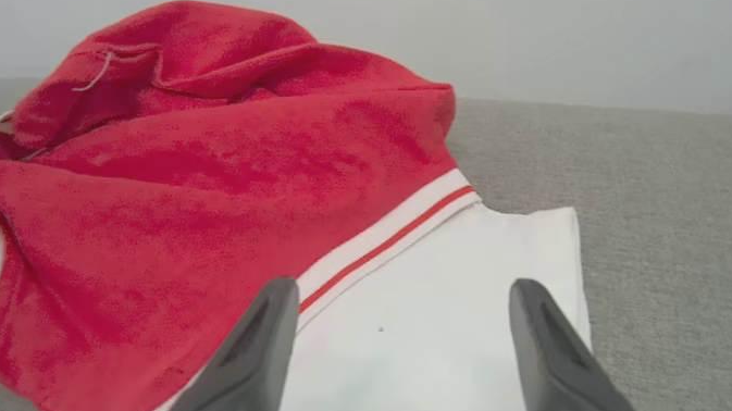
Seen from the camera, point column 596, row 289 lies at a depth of 20 centimetres.
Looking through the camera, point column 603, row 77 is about 46 centimetres away.
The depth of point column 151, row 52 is 24 centimetres.
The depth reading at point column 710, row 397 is 17 centimetres.
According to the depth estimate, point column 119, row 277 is 20 centimetres from the camera.
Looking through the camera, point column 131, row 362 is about 19 centimetres away.
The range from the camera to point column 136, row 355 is 19 centimetres.
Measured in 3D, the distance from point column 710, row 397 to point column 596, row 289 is 5 centimetres.
